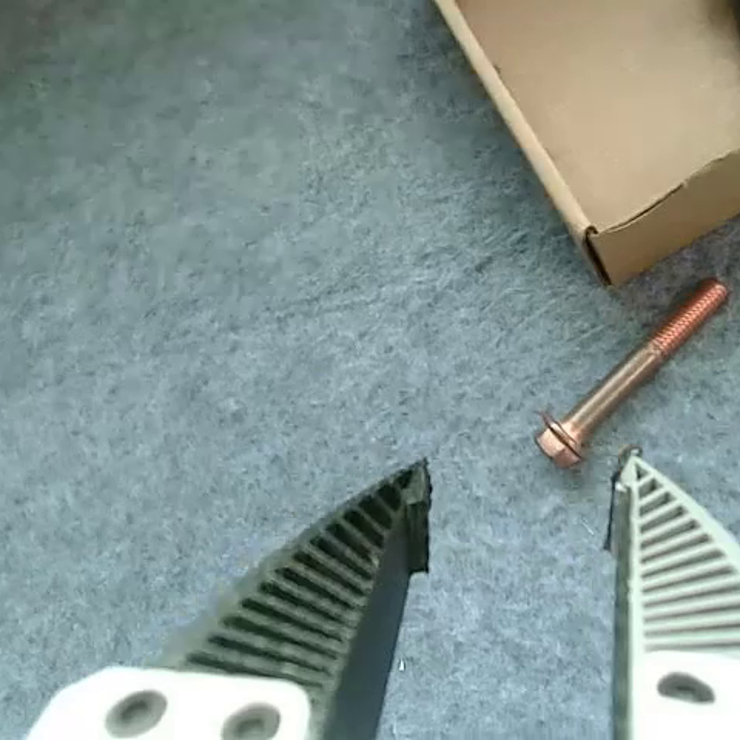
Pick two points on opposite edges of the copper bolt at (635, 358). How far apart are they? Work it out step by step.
Actual size ≈ 7.5 cm
Opposite edges: (546, 456), (708, 279)
Size in the image = √((708 - 546)² + (456 - 279)²) = 240 px
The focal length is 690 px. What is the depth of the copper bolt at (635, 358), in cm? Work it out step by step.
Distance = focal length × actual size / size in the image = 690 × 7.5 / 240 = 21.6 cm
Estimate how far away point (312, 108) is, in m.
0.289
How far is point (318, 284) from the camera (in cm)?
27.2
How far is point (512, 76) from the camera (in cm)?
25.5
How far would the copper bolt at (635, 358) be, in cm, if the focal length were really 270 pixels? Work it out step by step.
Distance = focal length × actual size / size in the image = 270 × 7.5 / 240 = 8.4 cm
